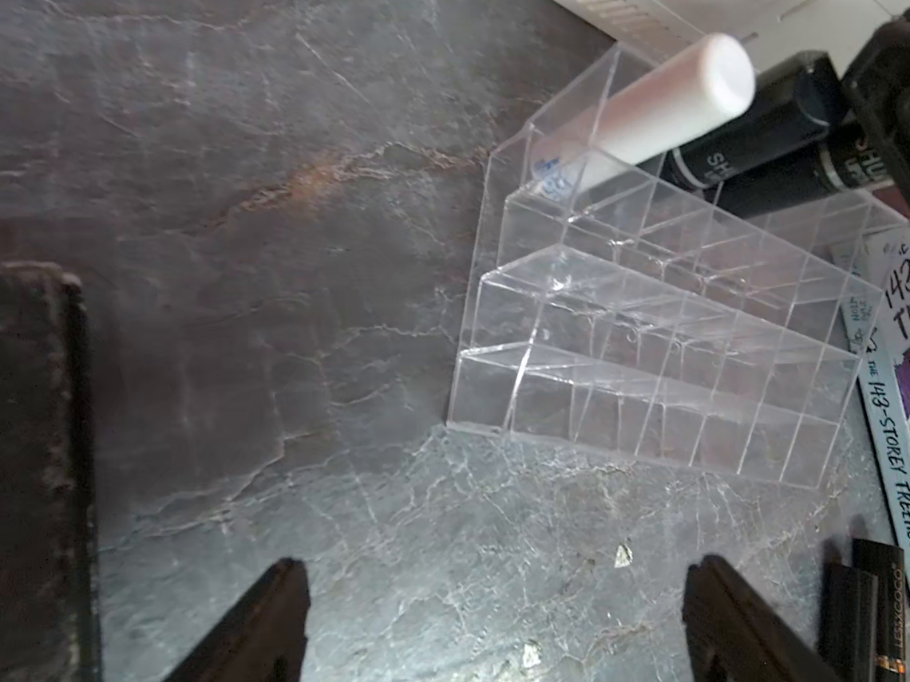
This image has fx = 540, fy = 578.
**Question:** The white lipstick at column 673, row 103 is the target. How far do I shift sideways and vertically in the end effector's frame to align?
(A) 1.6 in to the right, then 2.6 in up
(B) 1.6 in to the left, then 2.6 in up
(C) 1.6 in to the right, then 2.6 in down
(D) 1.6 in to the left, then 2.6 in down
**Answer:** A

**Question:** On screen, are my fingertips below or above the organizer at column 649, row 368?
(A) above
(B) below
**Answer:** B

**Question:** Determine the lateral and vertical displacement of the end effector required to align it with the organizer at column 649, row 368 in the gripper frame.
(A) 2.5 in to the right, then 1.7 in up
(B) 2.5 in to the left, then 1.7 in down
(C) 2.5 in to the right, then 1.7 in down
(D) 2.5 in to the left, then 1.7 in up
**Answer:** C

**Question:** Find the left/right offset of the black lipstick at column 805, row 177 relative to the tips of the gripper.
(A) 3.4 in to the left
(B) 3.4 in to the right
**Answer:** B

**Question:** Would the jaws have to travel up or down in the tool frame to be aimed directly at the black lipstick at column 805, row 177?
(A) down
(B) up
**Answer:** B

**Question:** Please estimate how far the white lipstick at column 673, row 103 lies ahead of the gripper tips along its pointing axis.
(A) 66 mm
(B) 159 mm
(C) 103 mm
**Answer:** A

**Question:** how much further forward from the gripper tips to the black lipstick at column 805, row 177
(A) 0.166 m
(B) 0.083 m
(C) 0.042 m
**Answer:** B

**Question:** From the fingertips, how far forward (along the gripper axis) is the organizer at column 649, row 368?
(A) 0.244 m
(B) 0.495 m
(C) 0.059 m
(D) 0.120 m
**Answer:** D

